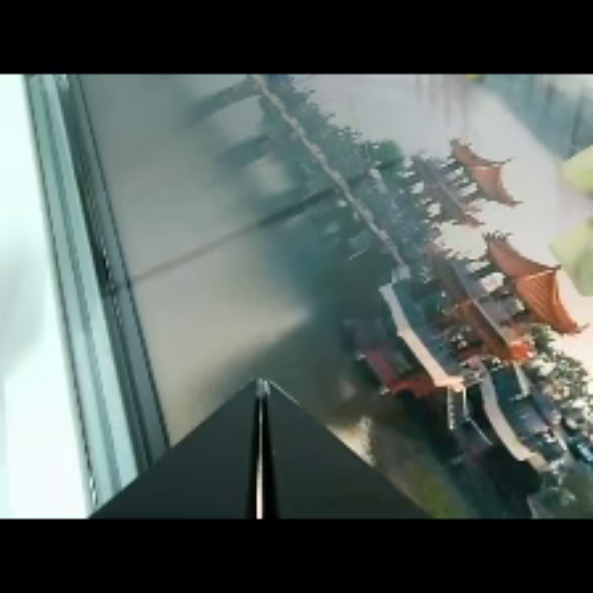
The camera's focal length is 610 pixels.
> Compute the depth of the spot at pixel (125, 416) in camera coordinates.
51.8 cm
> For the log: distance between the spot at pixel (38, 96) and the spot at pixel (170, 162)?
28.4 cm
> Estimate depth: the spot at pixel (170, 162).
68.1 cm
